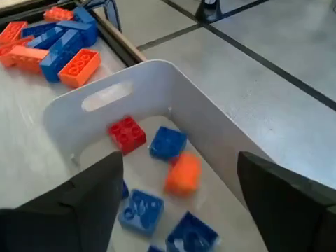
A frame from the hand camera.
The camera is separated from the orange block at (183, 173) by 20.8 centimetres.
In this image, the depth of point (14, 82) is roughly 34.6 centimetres.
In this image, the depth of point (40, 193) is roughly 23.4 centimetres.
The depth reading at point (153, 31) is 193.9 centimetres.
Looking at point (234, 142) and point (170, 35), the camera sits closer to point (234, 142).
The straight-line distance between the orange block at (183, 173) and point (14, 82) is 31.3 centimetres.
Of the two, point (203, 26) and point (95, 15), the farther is point (203, 26).
